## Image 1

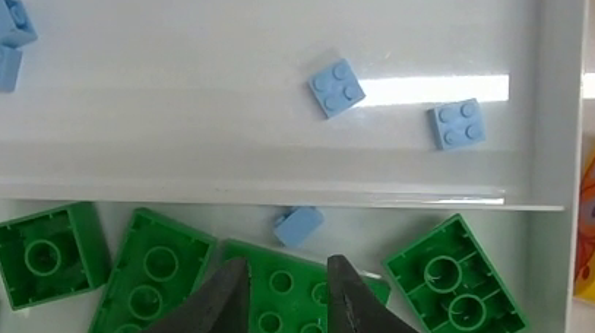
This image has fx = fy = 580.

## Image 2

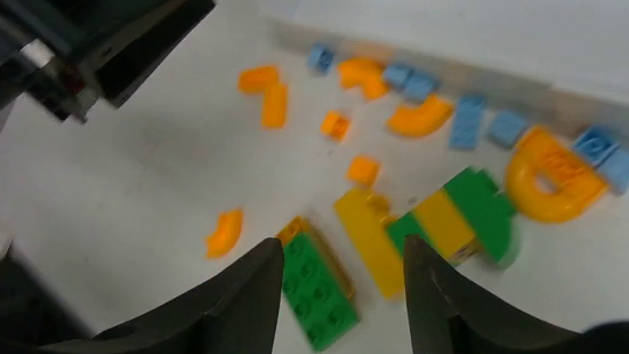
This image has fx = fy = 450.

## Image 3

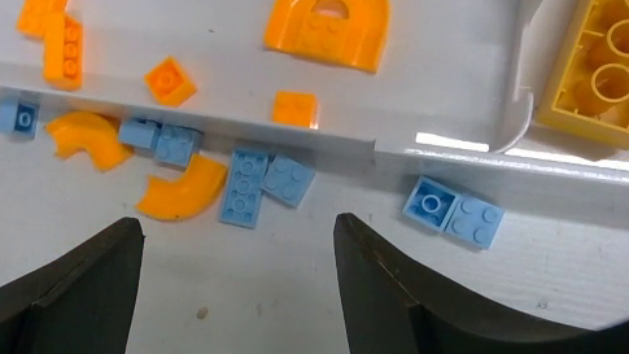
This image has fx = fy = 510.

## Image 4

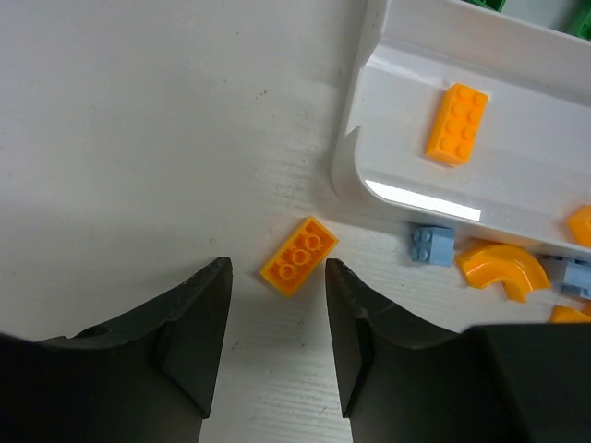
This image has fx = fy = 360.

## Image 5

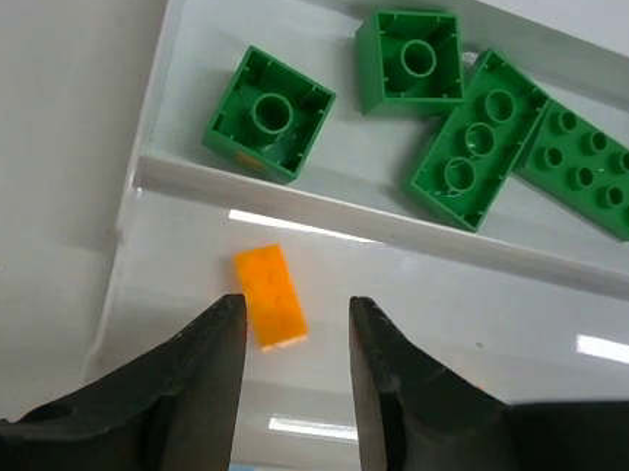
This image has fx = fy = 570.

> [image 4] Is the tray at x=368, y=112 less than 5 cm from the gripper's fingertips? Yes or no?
No
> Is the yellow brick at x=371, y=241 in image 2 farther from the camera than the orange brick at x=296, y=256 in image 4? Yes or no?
Yes
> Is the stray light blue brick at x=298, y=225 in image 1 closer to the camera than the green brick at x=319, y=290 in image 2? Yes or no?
Yes
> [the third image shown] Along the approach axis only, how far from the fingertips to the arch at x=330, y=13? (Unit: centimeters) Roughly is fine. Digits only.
10
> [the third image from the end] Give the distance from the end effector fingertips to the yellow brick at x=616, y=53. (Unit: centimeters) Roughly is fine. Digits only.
14
